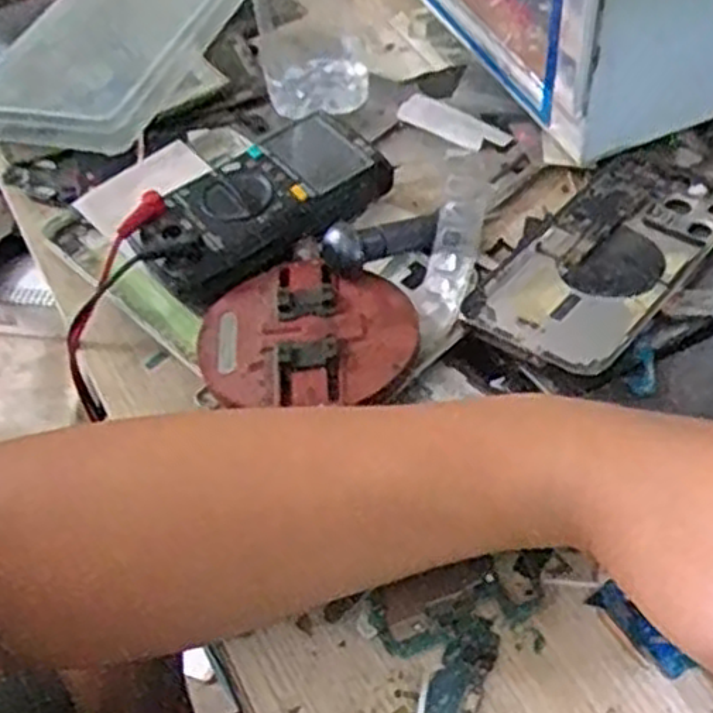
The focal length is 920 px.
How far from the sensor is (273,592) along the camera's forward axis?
0.330 m

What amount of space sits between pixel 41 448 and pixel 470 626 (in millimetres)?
176

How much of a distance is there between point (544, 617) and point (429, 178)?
0.889ft

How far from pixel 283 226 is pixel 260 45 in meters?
0.203

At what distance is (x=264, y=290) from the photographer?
43.5 centimetres

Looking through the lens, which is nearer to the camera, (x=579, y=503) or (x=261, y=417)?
(x=579, y=503)

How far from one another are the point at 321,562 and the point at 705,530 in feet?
0.438

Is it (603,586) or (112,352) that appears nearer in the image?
(603,586)

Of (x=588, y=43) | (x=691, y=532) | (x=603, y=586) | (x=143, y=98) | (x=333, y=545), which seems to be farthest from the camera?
(x=143, y=98)

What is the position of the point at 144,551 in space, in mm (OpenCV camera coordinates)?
(-72, 67, 320)

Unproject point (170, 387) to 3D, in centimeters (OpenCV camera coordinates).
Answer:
(-8.6, 1.5, 44.2)

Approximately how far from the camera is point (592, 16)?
0.433m

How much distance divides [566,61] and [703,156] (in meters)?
0.116

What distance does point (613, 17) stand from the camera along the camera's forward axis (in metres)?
0.438

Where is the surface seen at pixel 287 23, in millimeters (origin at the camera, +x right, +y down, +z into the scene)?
(-42, -210, 614)

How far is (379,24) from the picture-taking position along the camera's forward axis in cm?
61.8

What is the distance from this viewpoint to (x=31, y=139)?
0.544m

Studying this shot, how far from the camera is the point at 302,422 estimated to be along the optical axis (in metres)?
0.348

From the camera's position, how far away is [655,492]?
0.969 feet

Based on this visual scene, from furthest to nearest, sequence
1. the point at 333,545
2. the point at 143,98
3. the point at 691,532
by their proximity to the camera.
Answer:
the point at 143,98 → the point at 333,545 → the point at 691,532

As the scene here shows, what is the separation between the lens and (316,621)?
35.8 centimetres

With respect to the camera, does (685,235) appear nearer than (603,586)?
No

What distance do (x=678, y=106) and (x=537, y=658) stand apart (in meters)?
0.312
